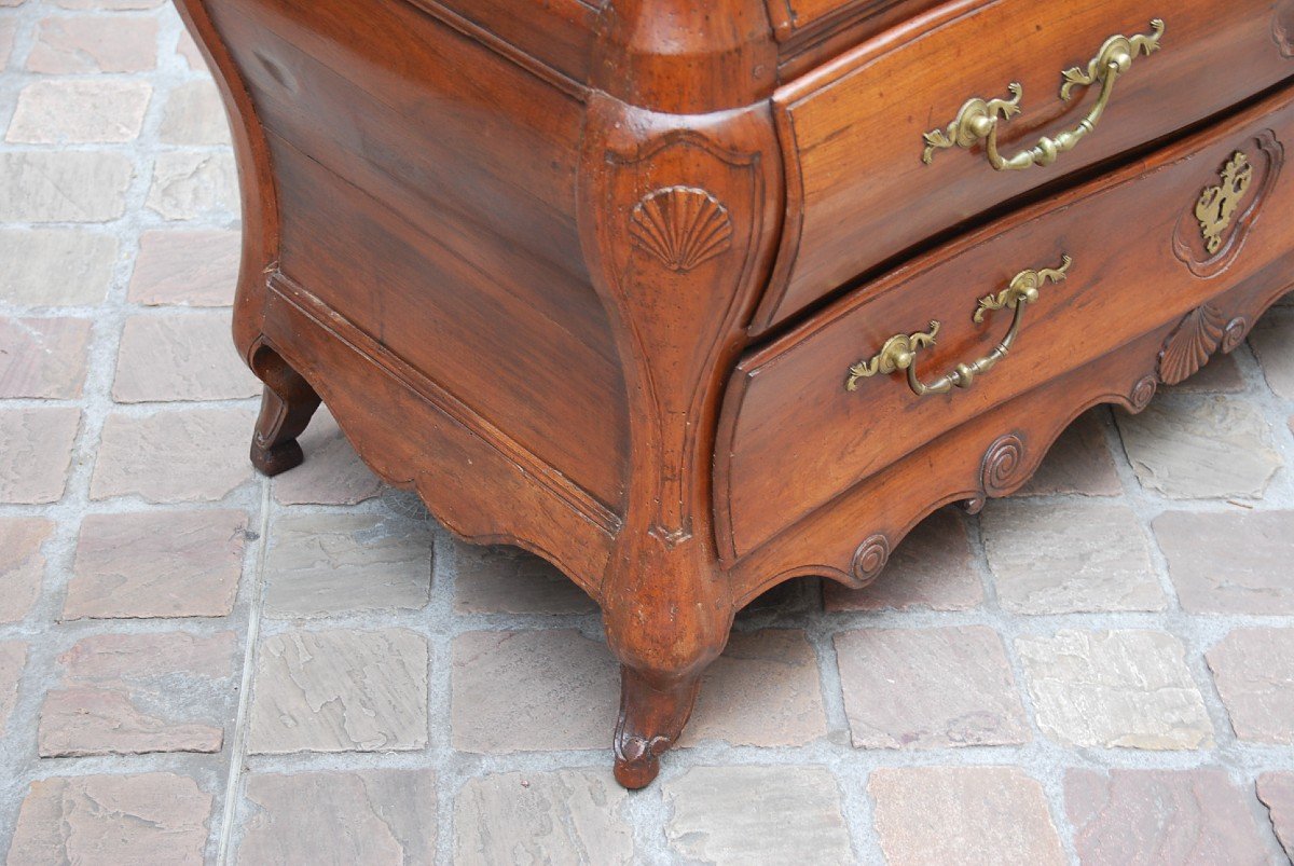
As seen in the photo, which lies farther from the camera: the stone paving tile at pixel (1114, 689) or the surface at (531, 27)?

the stone paving tile at pixel (1114, 689)

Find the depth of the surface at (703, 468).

156 centimetres

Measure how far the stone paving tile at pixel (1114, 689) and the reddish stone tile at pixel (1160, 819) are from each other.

12 centimetres

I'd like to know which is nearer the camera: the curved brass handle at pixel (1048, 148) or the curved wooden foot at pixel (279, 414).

the curved brass handle

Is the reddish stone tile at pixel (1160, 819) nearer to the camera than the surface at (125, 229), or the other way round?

the reddish stone tile at pixel (1160, 819)

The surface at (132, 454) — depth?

199 centimetres

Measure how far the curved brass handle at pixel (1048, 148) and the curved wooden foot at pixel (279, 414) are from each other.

71 centimetres

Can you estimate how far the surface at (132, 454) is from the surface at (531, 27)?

74 centimetres

